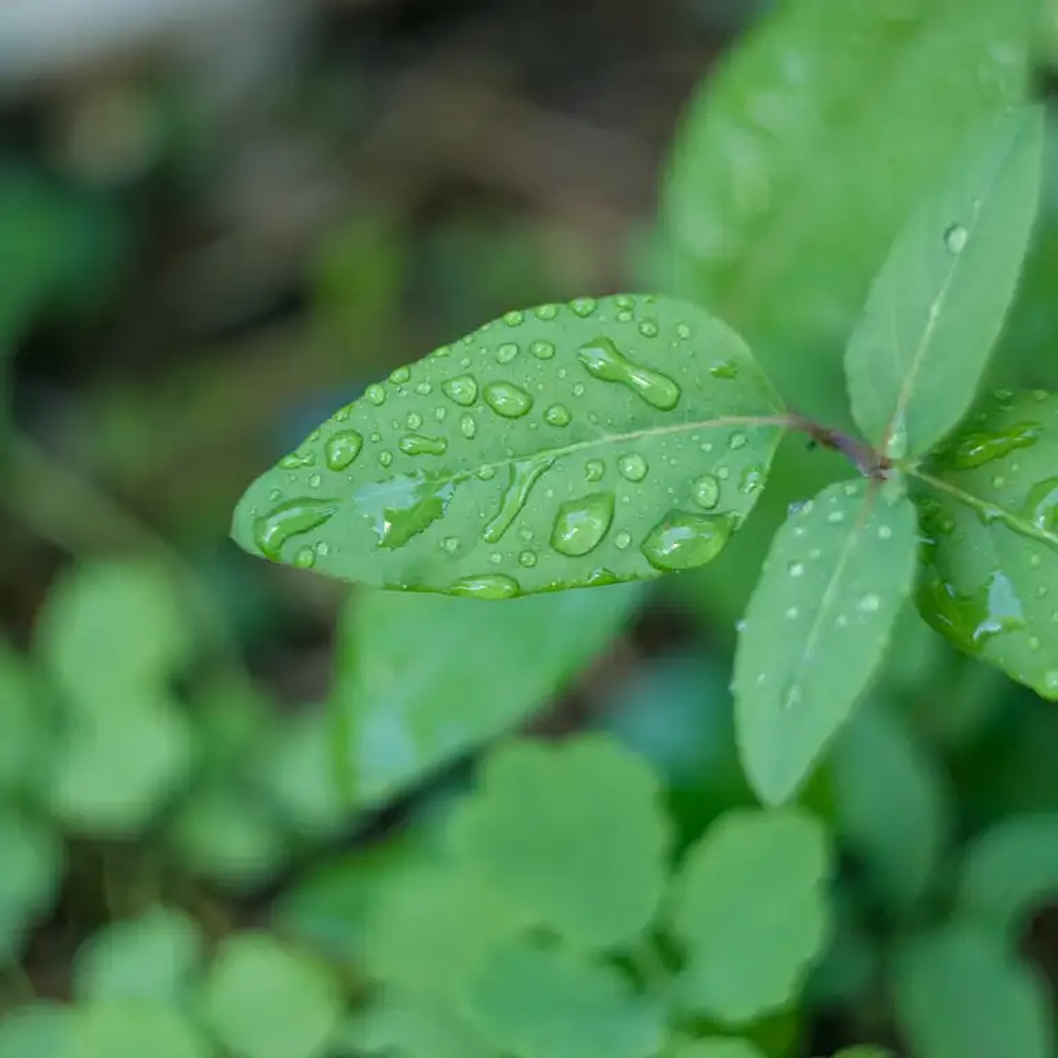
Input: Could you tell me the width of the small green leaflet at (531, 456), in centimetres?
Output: 2
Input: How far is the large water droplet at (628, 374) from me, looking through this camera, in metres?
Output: 0.15
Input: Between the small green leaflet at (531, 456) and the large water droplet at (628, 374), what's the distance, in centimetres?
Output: 1
